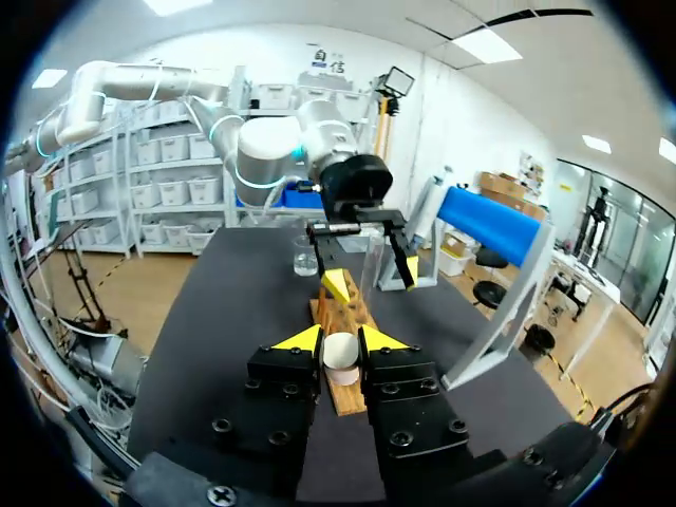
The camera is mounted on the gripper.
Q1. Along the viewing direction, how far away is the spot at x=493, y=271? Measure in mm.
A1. 2122 mm

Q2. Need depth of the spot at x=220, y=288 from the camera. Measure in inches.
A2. 17 in

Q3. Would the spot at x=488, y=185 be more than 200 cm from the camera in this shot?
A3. yep

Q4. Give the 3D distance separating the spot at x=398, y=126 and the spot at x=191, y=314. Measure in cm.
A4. 268 cm

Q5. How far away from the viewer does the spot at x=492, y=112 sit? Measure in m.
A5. 2.45 m

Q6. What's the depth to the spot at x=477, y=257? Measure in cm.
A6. 136 cm

